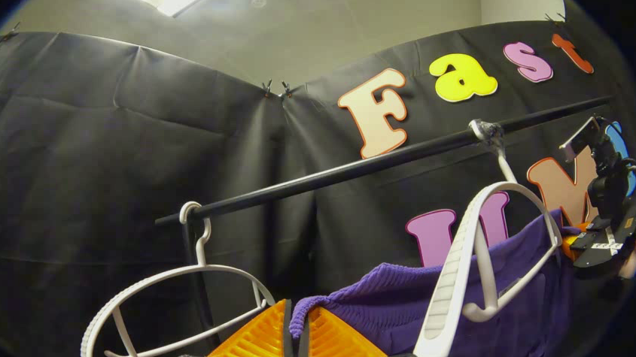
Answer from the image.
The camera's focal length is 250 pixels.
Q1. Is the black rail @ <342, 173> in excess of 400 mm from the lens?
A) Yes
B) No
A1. B) No

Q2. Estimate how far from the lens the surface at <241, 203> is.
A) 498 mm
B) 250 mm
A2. B) 250 mm

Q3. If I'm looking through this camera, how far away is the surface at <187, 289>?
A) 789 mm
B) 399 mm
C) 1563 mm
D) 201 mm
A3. B) 399 mm

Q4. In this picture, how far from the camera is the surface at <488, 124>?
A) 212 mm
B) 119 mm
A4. A) 212 mm

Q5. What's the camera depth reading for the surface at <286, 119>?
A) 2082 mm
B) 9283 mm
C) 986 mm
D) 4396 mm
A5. C) 986 mm

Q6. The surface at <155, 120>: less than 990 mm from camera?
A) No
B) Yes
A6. B) Yes

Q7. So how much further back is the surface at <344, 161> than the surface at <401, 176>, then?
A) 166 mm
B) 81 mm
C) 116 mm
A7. C) 116 mm

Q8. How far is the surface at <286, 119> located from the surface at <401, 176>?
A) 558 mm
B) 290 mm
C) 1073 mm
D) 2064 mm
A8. A) 558 mm

